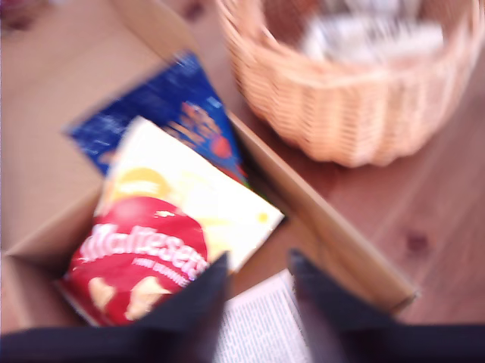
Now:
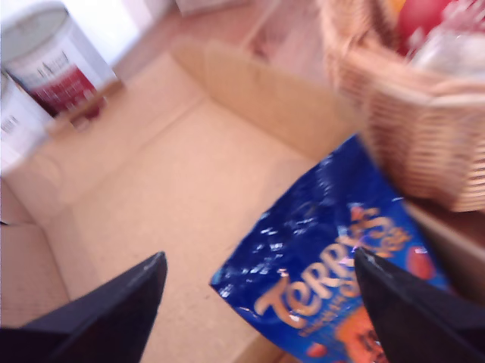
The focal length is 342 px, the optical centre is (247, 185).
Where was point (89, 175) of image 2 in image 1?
[11, 81]
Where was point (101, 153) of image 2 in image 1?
[25, 64]
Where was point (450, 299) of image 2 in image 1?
on the gripper
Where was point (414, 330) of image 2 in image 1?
on the gripper
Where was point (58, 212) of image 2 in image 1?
out of view
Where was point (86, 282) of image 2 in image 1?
out of view
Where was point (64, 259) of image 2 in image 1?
out of view
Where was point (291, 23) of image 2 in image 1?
out of view
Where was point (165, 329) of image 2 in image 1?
[29, 201]
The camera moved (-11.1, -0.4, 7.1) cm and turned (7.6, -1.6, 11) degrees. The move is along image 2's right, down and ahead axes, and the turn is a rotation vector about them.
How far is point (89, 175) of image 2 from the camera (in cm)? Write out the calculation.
Same point in image 1: (11, 81)
Lens distortion: small
Corrected for the turn = (11, 81) rotated by (-7.6, 1.6, -11) degrees = (19, 174)
Parallax in x = 19 - 89 = -70 px
Pixels from centre = 19 - 247 = -228 px
Depth = (focal length * move right - pixels from centre * move ahead) / parallax = (342 * (-11.1) - (-228) * 7.1) / (-70) = (-3796.2 - (-1618.8)) / (-70) = -2177.4 / (-70) = 31.1 cm
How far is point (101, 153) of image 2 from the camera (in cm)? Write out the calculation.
Same point in image 1: (25, 64)
Lens distortion: small
Corrected for the turn = (25, 64) rotated by (-7.6, 1.6, -11) degrees = (31, 155)
Parallax in x = 31 - 101 = -70 px
Pixels from centre = 31 - 247 = -216 px
Depth = (focal length * move right - pixels from centre * move ahead) / parallax = (342 * (-11.1) - (-216) * 7.1) / (-70) = (-3796.2 - (-1533.6)) / (-70) = -2262.6 / (-70) = 32.3 cm
